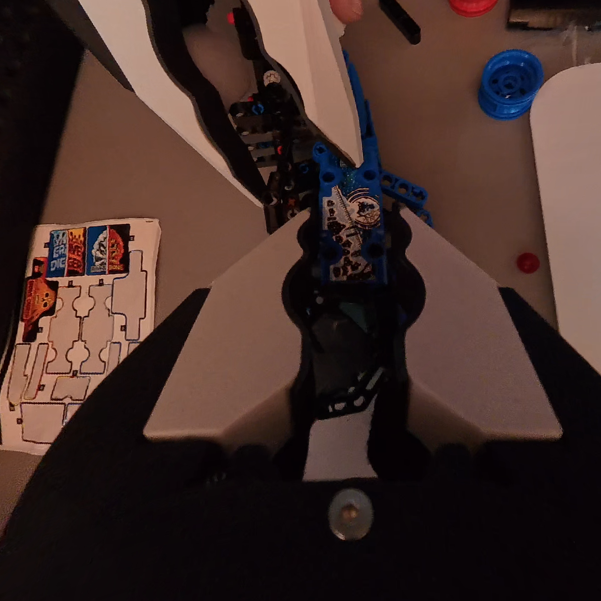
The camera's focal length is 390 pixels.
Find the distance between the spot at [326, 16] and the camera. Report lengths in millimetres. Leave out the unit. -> 112
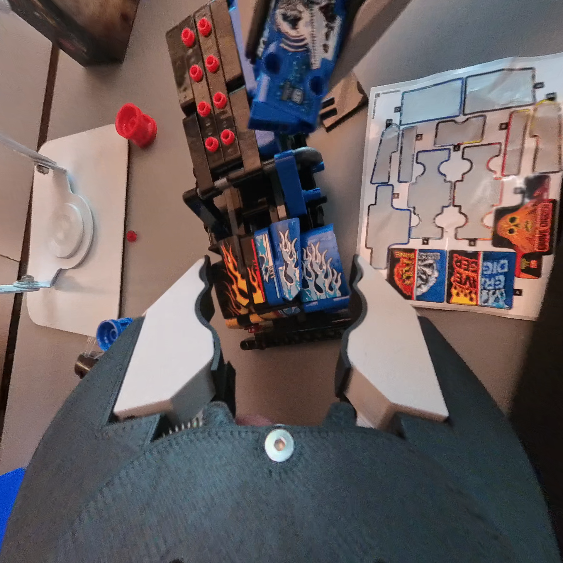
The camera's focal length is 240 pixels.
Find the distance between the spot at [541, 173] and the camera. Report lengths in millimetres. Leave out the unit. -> 128
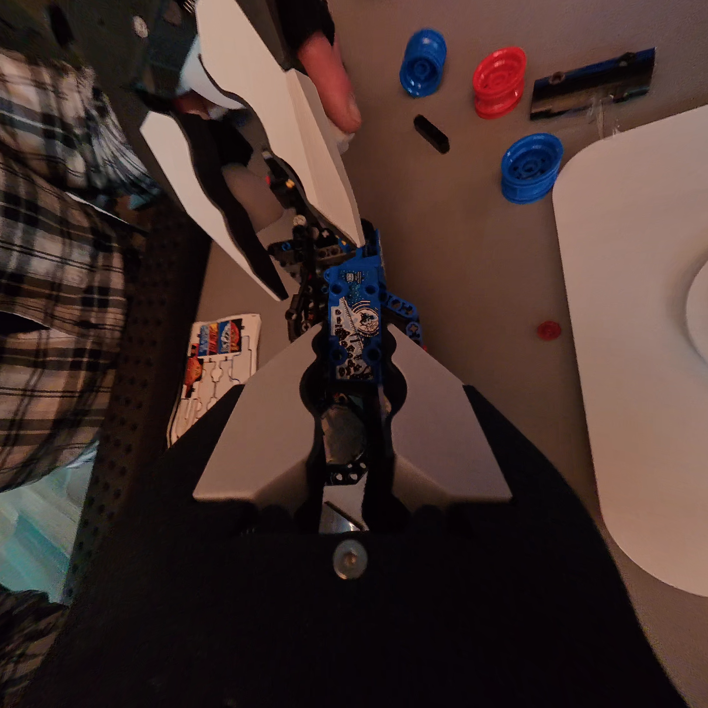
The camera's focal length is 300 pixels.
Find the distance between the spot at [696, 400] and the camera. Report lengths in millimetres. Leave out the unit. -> 135
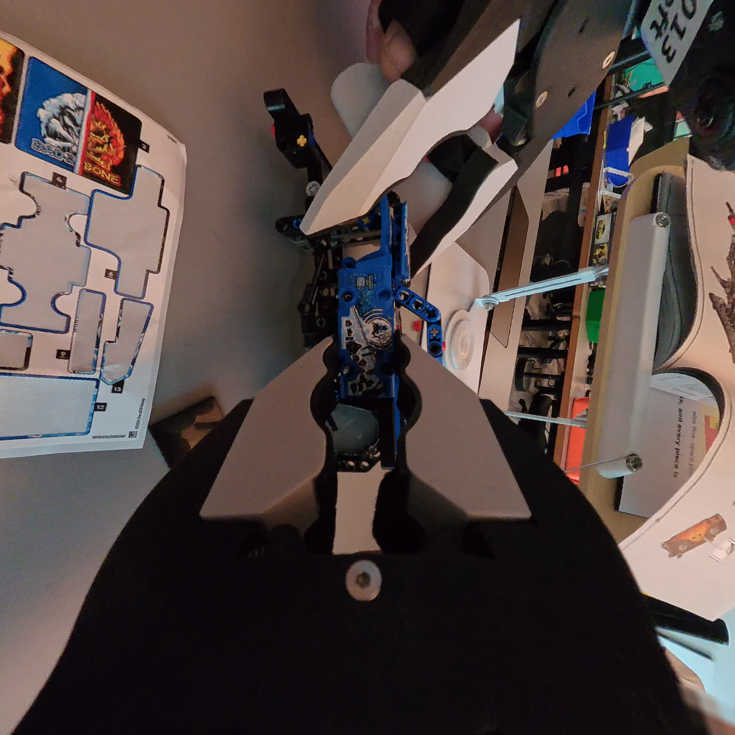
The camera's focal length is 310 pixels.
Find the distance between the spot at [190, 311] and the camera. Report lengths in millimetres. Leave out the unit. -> 155
